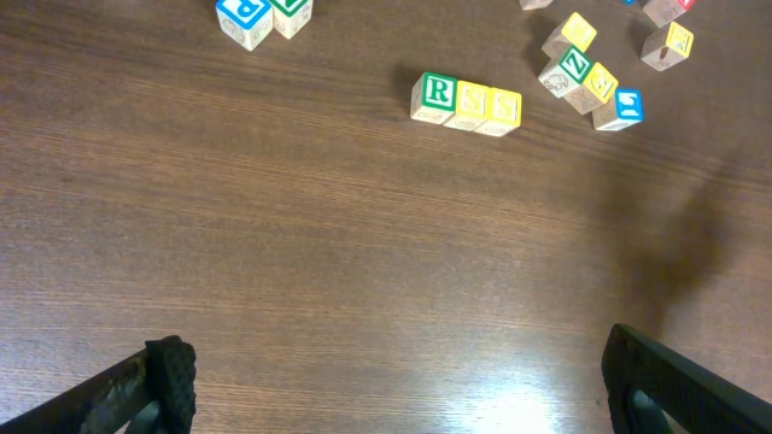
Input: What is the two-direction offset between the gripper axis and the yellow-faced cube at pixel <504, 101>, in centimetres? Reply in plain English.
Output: Needs 10.3 centimetres to the right and 1.4 centimetres up to point at the yellow-faced cube at pixel <504, 101>.
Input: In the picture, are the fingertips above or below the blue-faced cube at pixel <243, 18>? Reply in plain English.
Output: In the picture, the fingertips are below the blue-faced cube at pixel <243, 18>.
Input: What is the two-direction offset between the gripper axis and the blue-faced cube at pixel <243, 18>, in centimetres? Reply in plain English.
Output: Needs 10.6 centimetres to the left and 7.8 centimetres up to point at the blue-faced cube at pixel <243, 18>.
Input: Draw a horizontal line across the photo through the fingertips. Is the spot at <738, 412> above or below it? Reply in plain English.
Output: In the photo, the spot at <738, 412> is below the fingertips.
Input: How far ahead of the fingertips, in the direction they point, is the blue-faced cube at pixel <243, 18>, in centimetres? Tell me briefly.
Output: 25.3 centimetres in the pointing direction.
